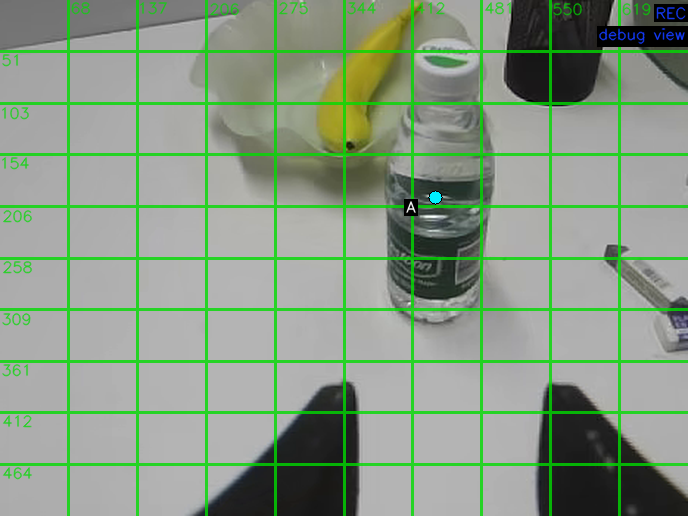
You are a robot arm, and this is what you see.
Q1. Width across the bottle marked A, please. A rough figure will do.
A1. That'd be about 6 cm.

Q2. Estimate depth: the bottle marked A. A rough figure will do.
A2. About 36 cm from the camera.

